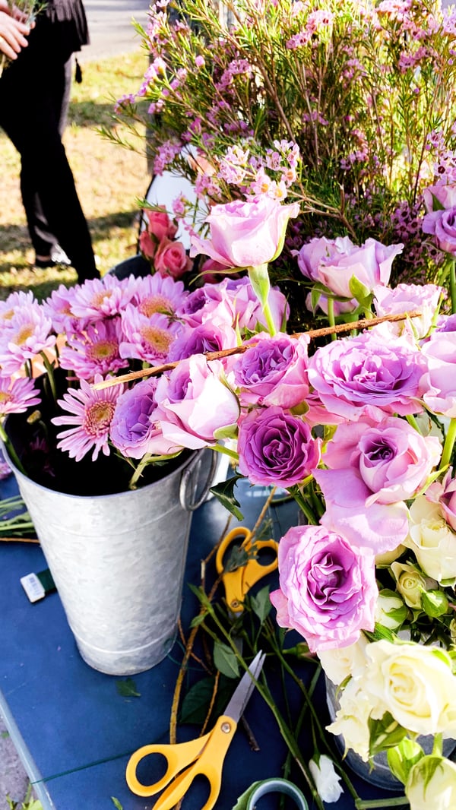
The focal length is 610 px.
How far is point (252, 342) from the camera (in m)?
0.38
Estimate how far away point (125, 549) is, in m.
0.58
